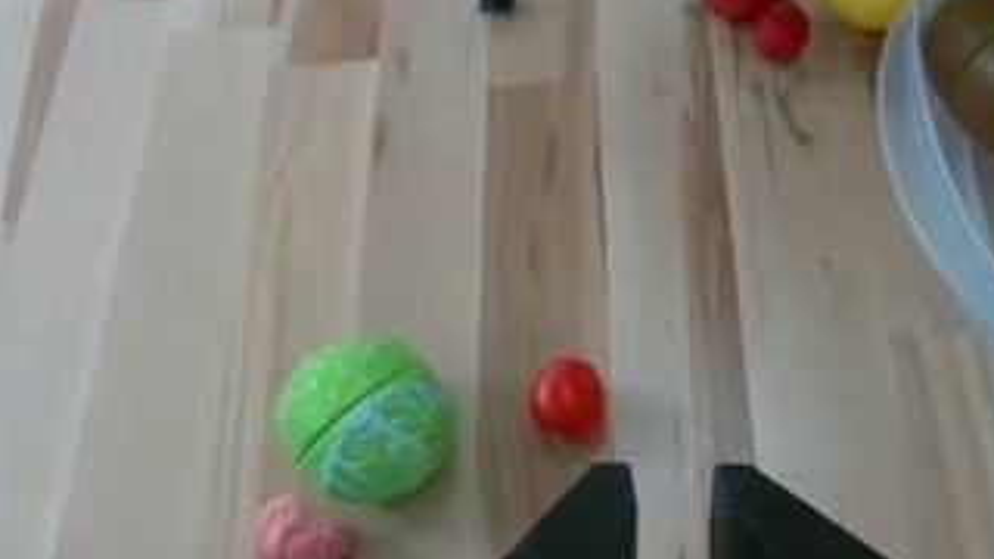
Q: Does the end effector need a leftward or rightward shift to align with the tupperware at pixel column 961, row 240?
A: Right.
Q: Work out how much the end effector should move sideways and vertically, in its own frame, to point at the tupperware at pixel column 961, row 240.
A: Right: 4.0 inches / down: 0.8 inches.
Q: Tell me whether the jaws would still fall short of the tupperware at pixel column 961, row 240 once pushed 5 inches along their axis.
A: Yep.
